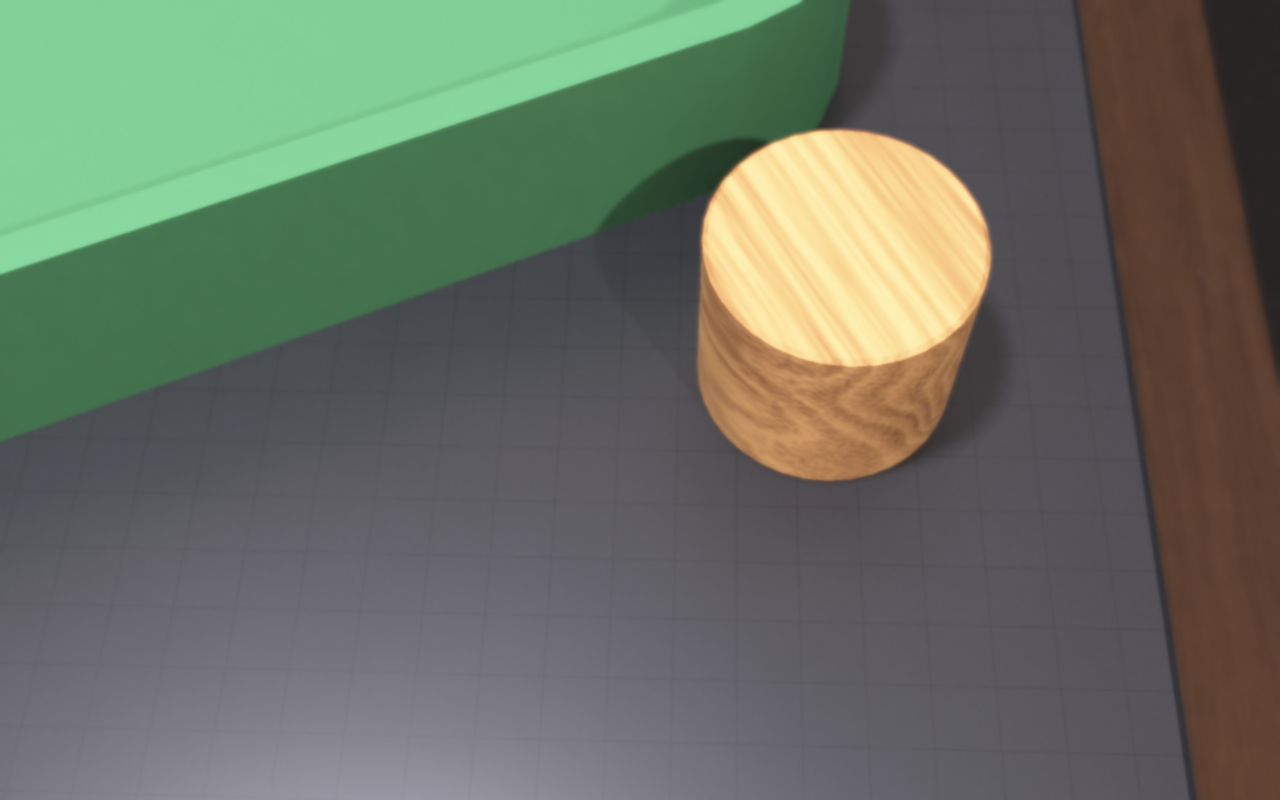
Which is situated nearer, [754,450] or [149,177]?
[754,450]

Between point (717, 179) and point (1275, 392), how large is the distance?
866 mm

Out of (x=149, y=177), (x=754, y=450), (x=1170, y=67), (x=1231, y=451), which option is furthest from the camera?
(x=1170, y=67)

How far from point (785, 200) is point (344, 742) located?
0.371ft

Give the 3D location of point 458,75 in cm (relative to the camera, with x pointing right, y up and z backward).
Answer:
(-3.7, 6.6, -30.9)

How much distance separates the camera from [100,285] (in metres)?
0.249

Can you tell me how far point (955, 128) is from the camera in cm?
30.4

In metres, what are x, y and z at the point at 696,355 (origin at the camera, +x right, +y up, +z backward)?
(0.010, 0.008, -0.279)

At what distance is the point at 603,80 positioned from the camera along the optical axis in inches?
10.10

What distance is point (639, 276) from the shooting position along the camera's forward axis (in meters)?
0.288

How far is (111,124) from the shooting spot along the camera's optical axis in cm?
30.4

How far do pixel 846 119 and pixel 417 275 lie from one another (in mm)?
93

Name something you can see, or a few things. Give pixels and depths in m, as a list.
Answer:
- cylinder [836, 301]: 0.236 m

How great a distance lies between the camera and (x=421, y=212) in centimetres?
26.6

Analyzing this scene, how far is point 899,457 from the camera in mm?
265

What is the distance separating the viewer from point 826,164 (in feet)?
0.817

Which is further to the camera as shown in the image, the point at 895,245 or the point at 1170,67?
the point at 1170,67

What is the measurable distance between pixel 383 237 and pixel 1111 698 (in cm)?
14.6
